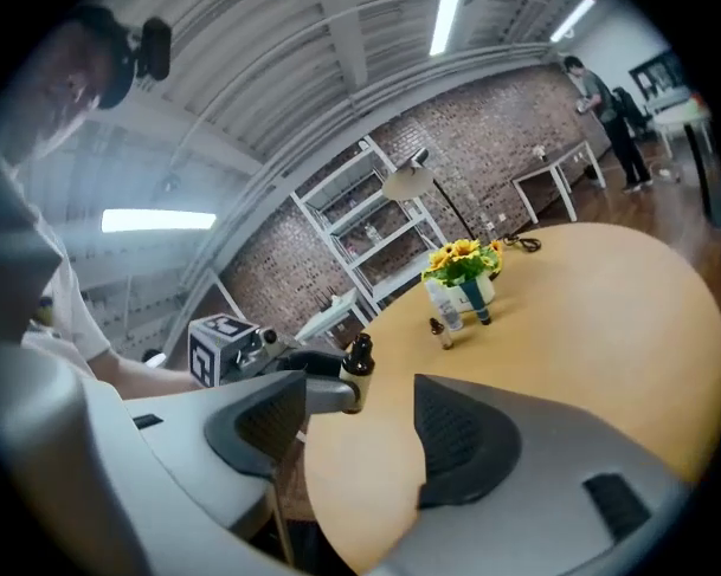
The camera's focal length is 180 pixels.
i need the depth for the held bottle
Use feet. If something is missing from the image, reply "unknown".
~0.5 feet

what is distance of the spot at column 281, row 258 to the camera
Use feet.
~8.5 feet

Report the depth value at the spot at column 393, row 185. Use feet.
~1.6 feet

